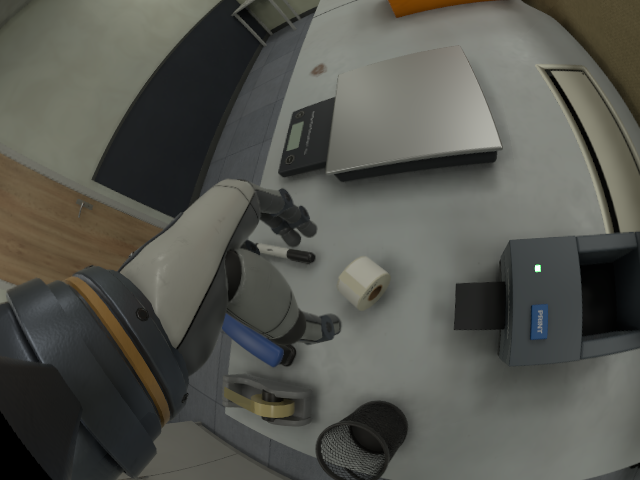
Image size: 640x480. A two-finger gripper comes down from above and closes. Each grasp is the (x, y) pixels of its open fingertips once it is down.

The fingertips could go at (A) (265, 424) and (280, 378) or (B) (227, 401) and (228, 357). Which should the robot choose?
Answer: A

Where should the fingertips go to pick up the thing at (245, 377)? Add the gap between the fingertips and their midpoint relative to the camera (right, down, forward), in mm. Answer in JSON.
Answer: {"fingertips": [[258, 419], [262, 370]], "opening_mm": 86, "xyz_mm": [-92, 239, 332]}

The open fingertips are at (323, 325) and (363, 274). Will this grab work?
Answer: No

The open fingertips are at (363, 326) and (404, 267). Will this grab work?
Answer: No

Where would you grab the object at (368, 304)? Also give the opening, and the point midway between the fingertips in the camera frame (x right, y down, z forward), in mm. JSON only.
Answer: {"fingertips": [[346, 311], [385, 255]], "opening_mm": 90, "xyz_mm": [60, 57, 322]}

